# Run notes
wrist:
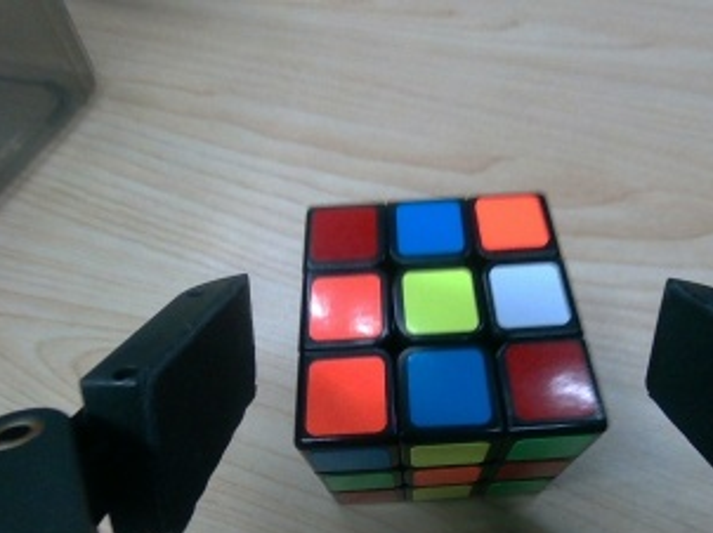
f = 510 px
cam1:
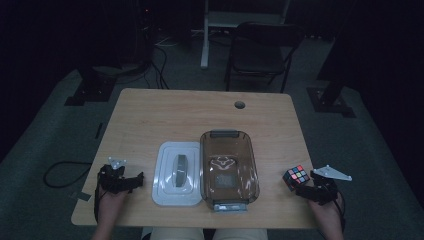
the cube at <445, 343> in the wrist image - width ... 5.5 cm
